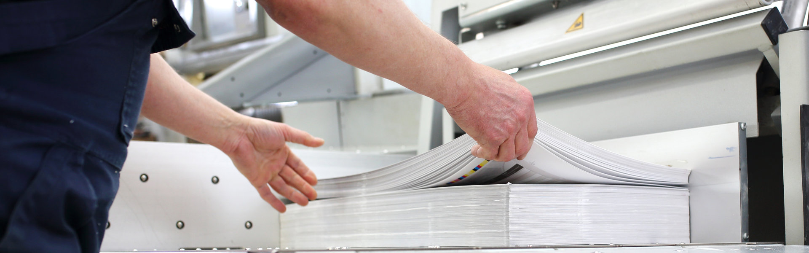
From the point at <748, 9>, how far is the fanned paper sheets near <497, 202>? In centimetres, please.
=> 51.9
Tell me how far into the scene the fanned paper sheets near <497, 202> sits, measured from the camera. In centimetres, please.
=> 94.8
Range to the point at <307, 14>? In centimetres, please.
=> 75.0
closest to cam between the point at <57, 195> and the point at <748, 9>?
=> point at <57, 195>
